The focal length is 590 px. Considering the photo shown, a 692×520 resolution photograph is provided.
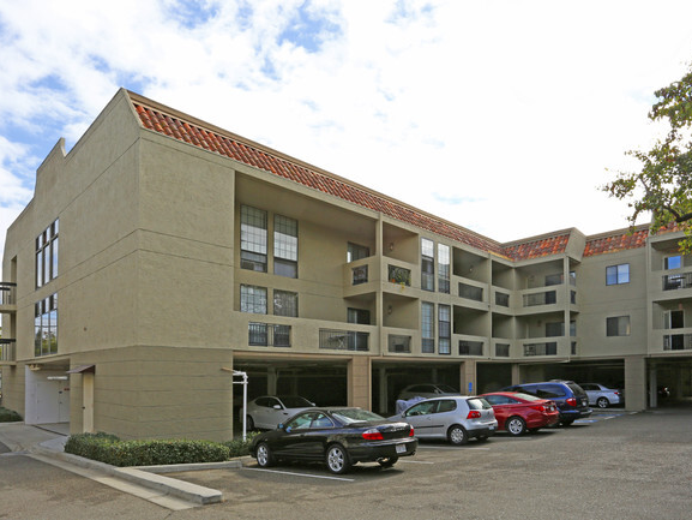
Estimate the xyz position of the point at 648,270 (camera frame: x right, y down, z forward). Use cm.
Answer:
(1604, 57, 3143)

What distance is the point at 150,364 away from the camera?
53.1 ft

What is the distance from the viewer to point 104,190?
19162 millimetres

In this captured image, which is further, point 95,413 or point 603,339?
point 603,339

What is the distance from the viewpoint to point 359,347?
2335 centimetres

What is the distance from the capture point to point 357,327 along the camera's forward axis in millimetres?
23255

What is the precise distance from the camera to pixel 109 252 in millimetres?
18432

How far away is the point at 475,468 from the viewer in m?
12.9

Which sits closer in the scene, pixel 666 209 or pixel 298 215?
pixel 666 209

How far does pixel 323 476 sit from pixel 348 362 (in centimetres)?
1092

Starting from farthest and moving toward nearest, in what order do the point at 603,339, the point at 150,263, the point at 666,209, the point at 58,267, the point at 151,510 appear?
the point at 603,339 > the point at 58,267 > the point at 150,263 > the point at 666,209 > the point at 151,510

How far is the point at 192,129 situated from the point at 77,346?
29.1 feet

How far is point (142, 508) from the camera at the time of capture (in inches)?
375

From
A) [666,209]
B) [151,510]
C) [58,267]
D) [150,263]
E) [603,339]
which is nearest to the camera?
[151,510]

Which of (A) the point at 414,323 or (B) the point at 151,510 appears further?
(A) the point at 414,323

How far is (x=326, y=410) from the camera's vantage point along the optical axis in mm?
13645

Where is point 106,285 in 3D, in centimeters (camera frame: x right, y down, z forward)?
(-758, 80, 1854)

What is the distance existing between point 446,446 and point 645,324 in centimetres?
1952

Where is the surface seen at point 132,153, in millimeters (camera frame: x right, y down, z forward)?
(-6222, -3110, 17115)

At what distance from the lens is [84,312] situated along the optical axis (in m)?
20.3

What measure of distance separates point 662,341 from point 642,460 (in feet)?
65.5

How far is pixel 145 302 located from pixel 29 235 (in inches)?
672

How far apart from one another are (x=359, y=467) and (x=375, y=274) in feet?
39.7
